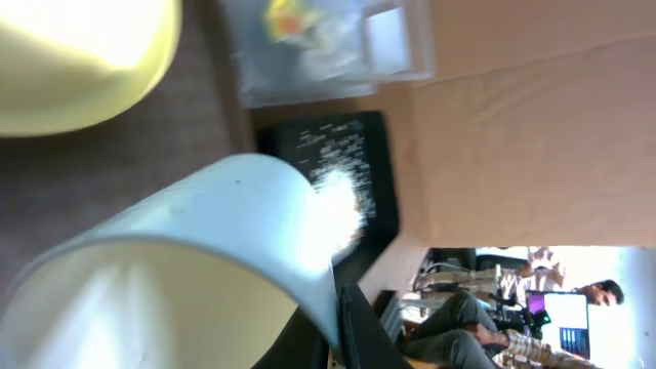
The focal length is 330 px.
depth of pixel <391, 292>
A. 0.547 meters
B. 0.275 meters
A
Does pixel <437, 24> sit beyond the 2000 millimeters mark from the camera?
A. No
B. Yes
A
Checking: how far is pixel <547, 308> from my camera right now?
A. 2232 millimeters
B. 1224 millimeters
A
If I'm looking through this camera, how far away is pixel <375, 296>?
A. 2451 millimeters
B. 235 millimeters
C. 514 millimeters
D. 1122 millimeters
C
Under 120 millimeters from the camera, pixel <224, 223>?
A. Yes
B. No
A
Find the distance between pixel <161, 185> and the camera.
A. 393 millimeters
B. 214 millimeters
B
